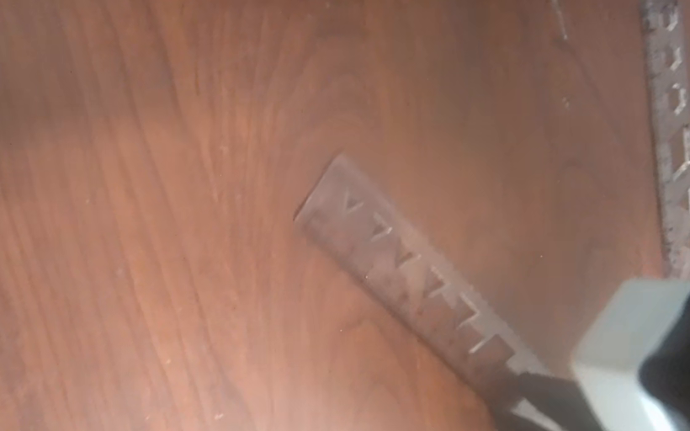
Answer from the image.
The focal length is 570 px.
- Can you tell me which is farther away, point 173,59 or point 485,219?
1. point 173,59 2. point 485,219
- 2
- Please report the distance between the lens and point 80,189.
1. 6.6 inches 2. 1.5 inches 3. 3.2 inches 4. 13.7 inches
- 1
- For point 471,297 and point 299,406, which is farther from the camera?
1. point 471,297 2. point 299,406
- 1
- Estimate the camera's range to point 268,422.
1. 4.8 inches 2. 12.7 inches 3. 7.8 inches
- 3
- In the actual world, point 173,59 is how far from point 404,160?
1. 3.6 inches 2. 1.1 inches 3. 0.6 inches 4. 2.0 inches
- 1
